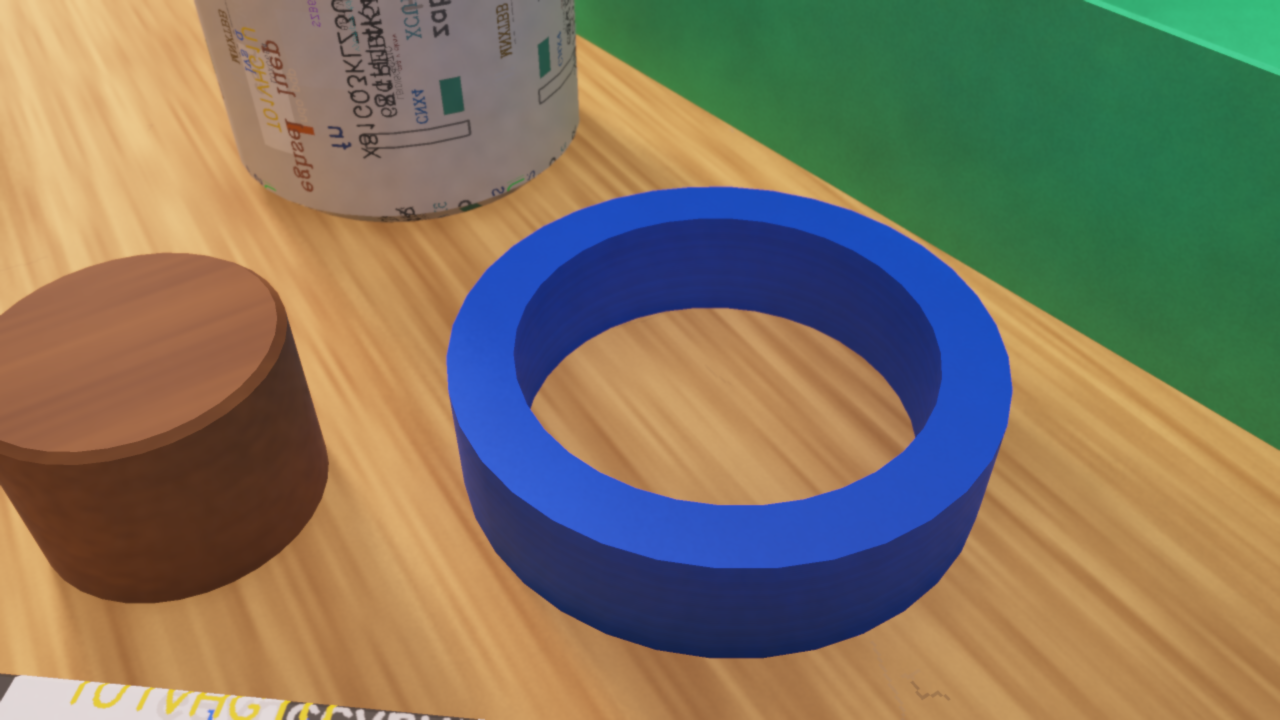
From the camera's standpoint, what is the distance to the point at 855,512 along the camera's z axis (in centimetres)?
16.2

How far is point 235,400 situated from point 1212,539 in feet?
0.547

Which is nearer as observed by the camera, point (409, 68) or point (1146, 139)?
point (1146, 139)

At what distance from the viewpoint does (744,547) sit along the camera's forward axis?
0.157m

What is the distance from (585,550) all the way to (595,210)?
0.085m

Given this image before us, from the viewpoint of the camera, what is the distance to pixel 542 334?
0.688ft

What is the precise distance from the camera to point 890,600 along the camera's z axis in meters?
0.171

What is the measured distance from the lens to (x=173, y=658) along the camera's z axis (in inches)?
6.71

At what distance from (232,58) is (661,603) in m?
0.157

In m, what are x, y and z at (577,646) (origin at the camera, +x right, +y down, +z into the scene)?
(-0.010, 0.046, 0.172)

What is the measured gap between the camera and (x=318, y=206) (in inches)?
9.91

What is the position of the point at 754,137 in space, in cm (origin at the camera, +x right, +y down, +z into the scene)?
(3.1, -6.0, 28.6)

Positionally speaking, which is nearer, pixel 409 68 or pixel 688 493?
pixel 688 493

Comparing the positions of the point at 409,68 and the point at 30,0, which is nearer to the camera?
the point at 409,68

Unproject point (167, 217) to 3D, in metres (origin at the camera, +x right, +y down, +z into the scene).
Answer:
(-0.116, -0.035, 0.261)

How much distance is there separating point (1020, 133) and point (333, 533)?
15.7cm

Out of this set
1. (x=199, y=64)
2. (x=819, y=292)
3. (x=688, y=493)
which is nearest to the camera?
(x=688, y=493)

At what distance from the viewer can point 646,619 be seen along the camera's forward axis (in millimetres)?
166

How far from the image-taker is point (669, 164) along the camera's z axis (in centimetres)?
27.8

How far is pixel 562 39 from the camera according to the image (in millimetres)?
253

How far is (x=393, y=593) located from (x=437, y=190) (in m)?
0.105

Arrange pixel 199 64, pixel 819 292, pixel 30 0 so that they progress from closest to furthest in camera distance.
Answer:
pixel 819 292
pixel 199 64
pixel 30 0

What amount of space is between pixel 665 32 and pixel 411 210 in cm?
9.5
